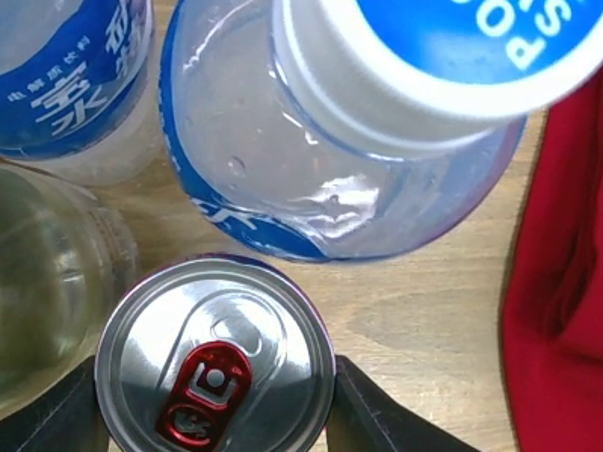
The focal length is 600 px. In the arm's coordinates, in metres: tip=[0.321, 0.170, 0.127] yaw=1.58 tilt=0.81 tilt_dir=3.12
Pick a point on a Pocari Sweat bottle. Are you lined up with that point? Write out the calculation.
Pocari Sweat bottle: pixel (466, 18)
Where the gripper would land if lowered straight down: (218, 371)
Offset right in the picture ≈ 0.022 m
Offset up in the picture ≈ 0.049 m
Picture right, in the arm's axes = (cos(yaw), sin(yaw)) = (cos(1.58), sin(1.58)) = (-0.009, 1.000)
Picture up, in the arm's axes = (-sin(yaw), cos(yaw)) = (-1.000, -0.009)
Move = offset right × picture right + offset up × picture up = 0.022 × (-0.009, 1.000) + 0.049 × (-1.000, -0.009) = (-0.049, 0.022) m
Target = tip + move = (0.321, 0.170) + (-0.049, 0.022) = (0.272, 0.192) m
Length of the move = √((-0.049)² + 0.022²) = 0.054 m
Lined up (within 0.02 m)? 0.054 ≥ 0.02, so no
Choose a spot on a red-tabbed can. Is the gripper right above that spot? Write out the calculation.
Red-tabbed can: pixel (253, 342)
Where the gripper would land if lowered straight down: (218, 371)
Offset right in the picture ≈ 0.008 m
Offset up in the picture ≈ 0.011 m
Picture right, in the arm's axes = (cos(yaw), sin(yaw)) = (cos(1.58), sin(1.58)) = (-0.009, 1.000)
Picture up, in the arm's axes = (-sin(yaw), cos(yaw)) = (-1.000, -0.009)
Move = offset right × picture right + offset up × picture up = 0.008 × (-0.009, 1.000) + 0.011 × (-1.000, -0.009) = (-0.011, 0.008) m
Target = tip + move = (0.321, 0.170) + (-0.011, 0.008) = (0.310, 0.178) m
Length of the move = √((-0.011)² + 0.008²) = 0.014 m
Lined up (within 0.02 m)? 0.014 < 0.02, so yes
